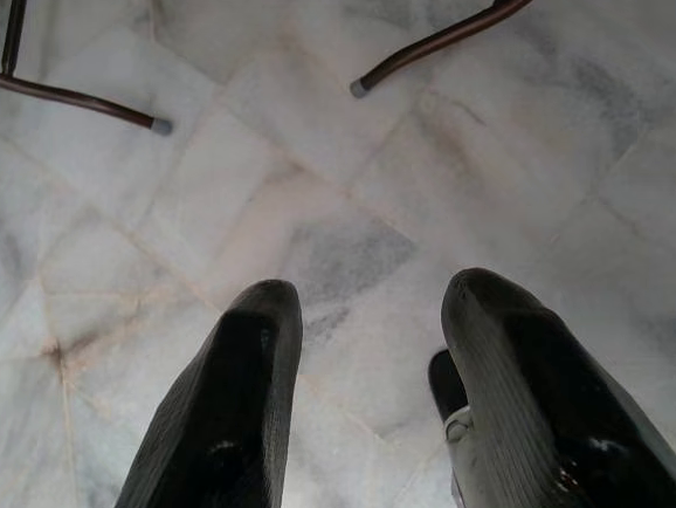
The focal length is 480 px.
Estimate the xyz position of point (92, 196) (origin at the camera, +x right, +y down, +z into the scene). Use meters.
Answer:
(-0.431, -0.102, 0.827)

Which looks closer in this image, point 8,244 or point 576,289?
point 576,289

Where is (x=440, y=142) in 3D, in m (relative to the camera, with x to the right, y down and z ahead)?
(0.154, -0.169, 0.717)

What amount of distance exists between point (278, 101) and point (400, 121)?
0.686 ft

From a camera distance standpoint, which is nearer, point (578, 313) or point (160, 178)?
point (578, 313)

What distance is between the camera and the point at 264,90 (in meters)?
0.801

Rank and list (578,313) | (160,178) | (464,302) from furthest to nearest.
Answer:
(160,178) → (578,313) → (464,302)

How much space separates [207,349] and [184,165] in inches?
30.97

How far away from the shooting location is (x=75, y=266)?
806mm

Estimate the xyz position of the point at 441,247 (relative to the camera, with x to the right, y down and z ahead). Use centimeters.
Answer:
(15.0, -0.9, 68.7)

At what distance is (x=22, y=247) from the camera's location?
83.8 cm

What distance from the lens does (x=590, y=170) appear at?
2.208ft

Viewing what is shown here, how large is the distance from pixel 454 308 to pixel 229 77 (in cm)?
81.8

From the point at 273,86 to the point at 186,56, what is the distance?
0.589 ft

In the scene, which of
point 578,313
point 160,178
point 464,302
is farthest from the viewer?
point 160,178

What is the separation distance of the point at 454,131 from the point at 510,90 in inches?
4.14

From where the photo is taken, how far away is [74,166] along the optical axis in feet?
2.778

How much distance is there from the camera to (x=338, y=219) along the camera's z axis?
0.724m

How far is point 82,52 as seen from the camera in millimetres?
880

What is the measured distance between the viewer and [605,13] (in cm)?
72.9

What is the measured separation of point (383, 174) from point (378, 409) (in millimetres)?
345

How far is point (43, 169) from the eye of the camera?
860mm
